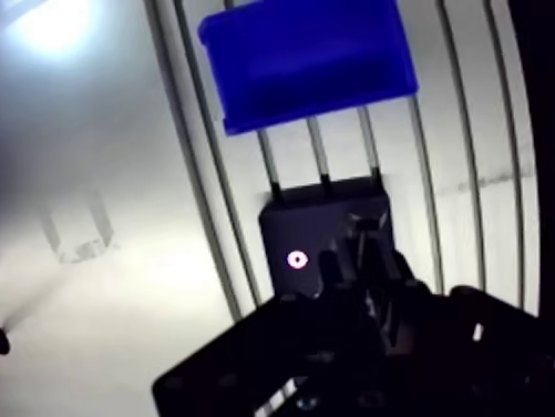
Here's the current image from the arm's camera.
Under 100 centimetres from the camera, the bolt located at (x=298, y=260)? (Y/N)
Y
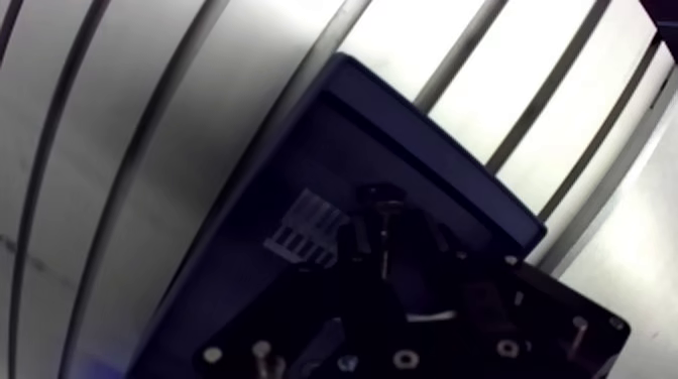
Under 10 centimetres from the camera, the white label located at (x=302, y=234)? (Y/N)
N
